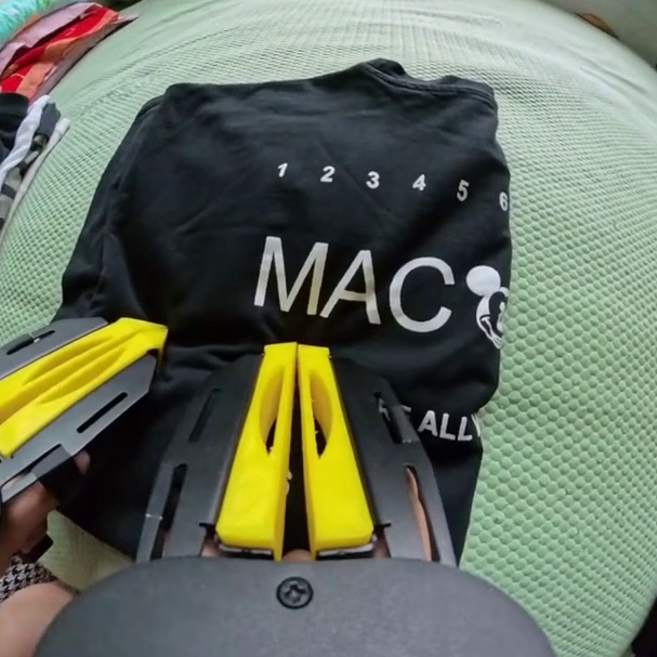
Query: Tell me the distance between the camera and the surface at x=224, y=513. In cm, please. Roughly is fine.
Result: 6
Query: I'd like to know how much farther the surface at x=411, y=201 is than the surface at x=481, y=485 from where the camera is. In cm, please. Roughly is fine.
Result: 3
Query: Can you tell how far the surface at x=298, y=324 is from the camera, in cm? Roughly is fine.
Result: 15
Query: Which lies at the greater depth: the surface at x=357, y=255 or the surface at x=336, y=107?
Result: surface at x=336, y=107
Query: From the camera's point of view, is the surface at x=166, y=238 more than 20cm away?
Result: No.
